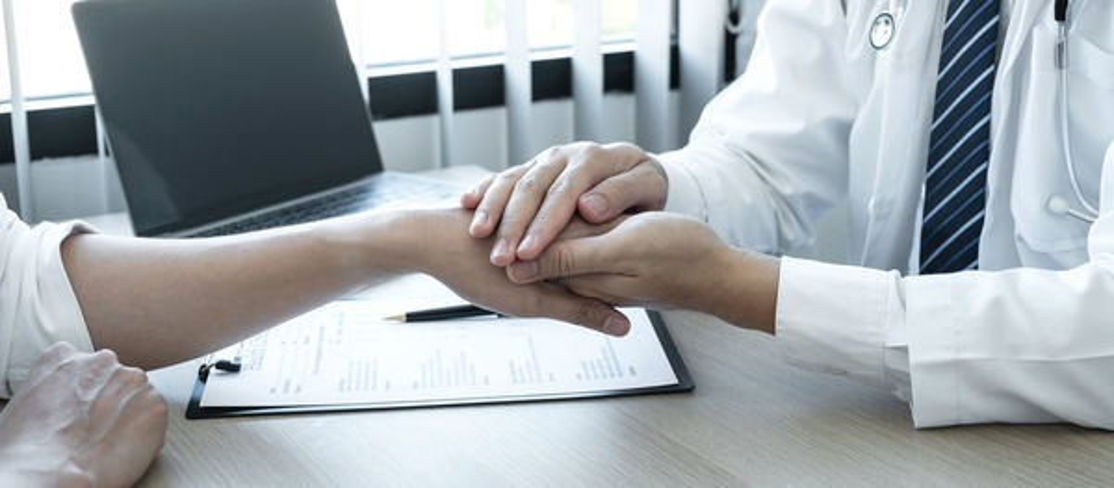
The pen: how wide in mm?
roughly 8 mm
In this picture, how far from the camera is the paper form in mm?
roughly 1126 mm
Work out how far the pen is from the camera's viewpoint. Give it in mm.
roughly 1190 mm
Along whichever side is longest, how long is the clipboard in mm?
roughly 306 mm
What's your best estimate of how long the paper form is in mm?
roughly 273 mm
